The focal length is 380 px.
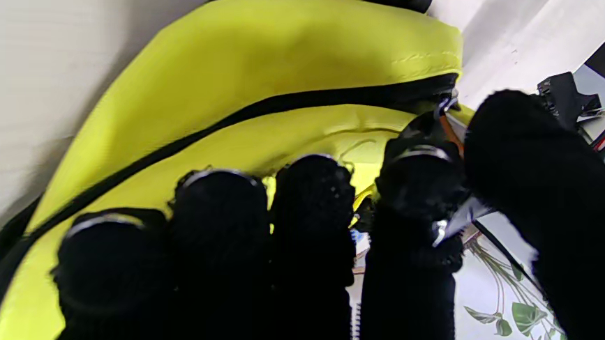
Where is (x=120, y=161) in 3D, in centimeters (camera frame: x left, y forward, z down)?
(6.2, 13.5, -0.3)

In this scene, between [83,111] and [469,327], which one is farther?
[469,327]

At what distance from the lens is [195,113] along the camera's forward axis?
142mm

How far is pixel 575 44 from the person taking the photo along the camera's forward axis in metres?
0.551

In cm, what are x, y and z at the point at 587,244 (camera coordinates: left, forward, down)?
(-4.5, 5.8, 1.2)

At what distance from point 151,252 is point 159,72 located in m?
0.076

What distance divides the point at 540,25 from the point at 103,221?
1.520 feet

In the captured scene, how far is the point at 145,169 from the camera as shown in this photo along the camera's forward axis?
13.6 centimetres

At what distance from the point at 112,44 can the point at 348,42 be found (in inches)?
3.57

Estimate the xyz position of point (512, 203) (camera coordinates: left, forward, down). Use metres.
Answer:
(-0.040, 0.070, 0.006)

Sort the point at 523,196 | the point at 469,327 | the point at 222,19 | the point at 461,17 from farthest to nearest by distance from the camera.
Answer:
the point at 469,327
the point at 461,17
the point at 222,19
the point at 523,196

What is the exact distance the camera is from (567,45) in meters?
0.527

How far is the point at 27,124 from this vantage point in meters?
0.136

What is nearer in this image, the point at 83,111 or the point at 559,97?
the point at 83,111

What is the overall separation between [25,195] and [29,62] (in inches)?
2.46

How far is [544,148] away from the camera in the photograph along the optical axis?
6.8 cm

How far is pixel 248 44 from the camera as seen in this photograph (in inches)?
5.53

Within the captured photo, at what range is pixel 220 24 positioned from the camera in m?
0.134

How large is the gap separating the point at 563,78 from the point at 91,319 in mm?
360

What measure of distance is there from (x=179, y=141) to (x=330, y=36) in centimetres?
7.4

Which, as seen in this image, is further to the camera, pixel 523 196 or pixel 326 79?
pixel 326 79

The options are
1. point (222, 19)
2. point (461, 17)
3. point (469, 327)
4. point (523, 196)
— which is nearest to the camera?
point (523, 196)

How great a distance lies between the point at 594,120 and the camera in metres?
0.299
